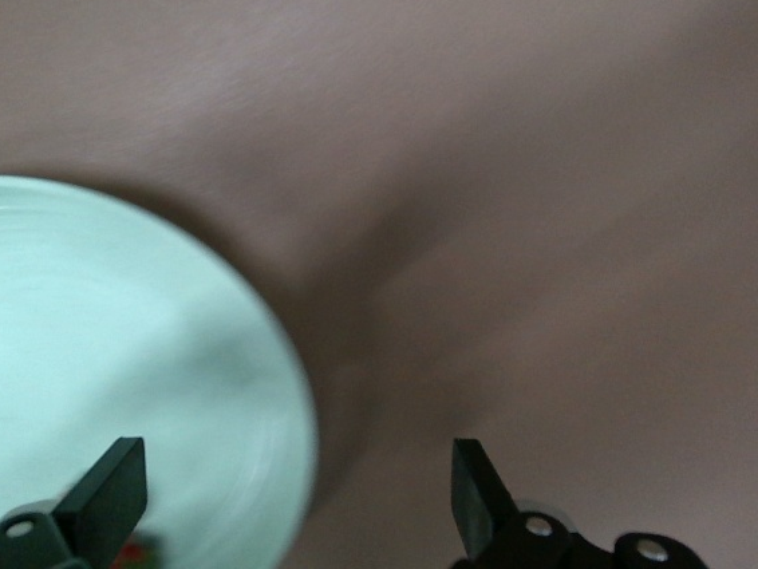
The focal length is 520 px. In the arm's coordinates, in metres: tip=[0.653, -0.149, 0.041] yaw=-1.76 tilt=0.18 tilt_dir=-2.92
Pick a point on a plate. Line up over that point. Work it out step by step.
Plate: pixel (71, 324)
Spot straight below the gripper: (299, 397)
Gap right in the image ≈ -0.084 m
Gap up in the image ≈ 0.029 m
Image right, in the arm's axes = (cos(yaw), sin(yaw)) = (cos(-1.76), sin(-1.76)) = (-0.188, -0.982)
Image up, in the arm's axes = (-sin(yaw), cos(yaw)) = (0.982, -0.188)
Move = gap right × image right + gap up × image up = -0.084 × (-0.188, -0.982) + 0.029 × (0.982, -0.188) = (0.044, 0.077) m
New position = tip + move = (0.653, -0.149) + (0.044, 0.077) = (0.697, -0.072) m
Length of the move = √(0.044² + 0.077²) = 0.089 m
Lined up before moving (within 0.02 m)? 0.089 ≥ 0.02, so no
